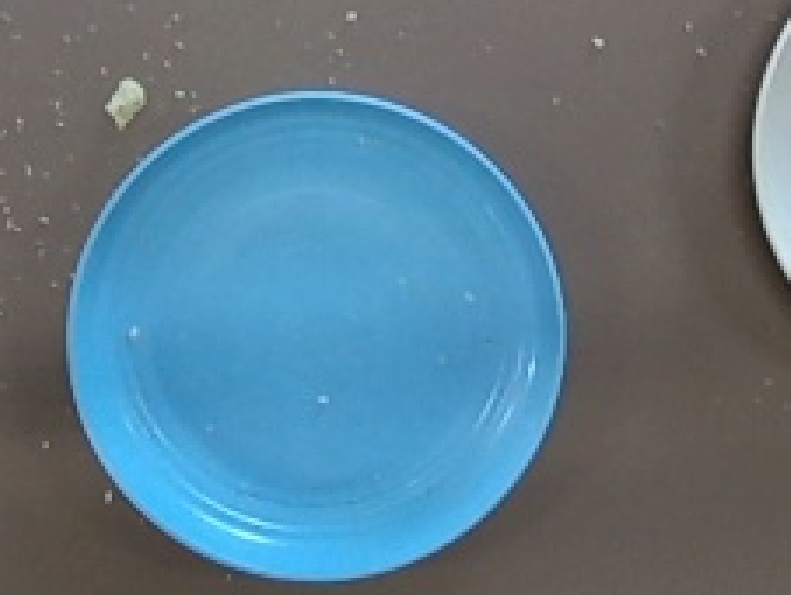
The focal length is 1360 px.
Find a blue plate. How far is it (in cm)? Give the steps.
Position in the image: (316, 302)
Opposite edges: (71, 336), (565, 336)
Size in the image = 565 - 71 = 494 px
Real size ~ 19.7 cm
Distance = focal length * real size / size in the image = 1360 * 19.7 / 494 = 54.2 cm
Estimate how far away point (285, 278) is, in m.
0.555
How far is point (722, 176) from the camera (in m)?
0.554
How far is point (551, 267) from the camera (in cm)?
53.5
